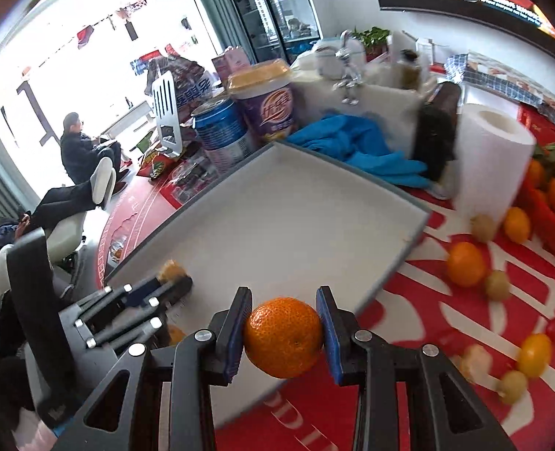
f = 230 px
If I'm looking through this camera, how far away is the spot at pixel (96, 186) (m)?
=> 0.982
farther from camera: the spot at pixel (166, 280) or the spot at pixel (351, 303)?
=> spot at pixel (166, 280)
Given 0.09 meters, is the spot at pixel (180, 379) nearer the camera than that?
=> yes
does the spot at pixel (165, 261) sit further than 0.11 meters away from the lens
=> yes
